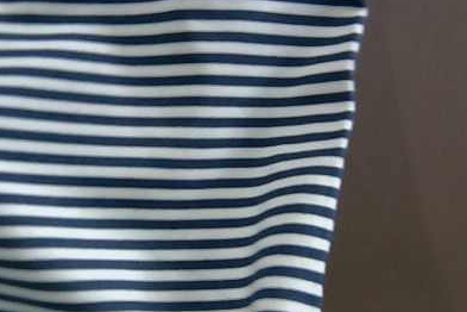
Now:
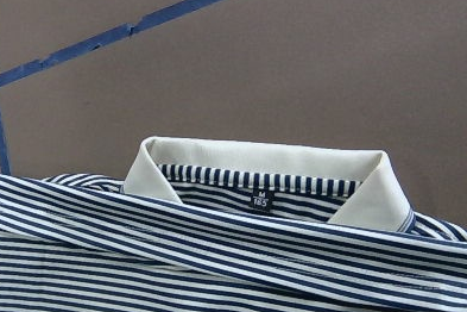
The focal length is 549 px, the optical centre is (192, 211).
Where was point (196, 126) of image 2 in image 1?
out of view
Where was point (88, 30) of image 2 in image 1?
out of view
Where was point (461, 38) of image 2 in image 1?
out of view
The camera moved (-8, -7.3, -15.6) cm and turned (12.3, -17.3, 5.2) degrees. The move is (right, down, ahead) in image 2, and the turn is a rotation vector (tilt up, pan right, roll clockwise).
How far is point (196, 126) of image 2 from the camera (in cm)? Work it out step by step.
Match in image 1: out of view, so can't triangulate
Estimated depth ≈ 38.0 cm
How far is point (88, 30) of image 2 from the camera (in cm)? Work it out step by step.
Match in image 1: out of view, so can't triangulate
Estimated depth ≈ 40.9 cm
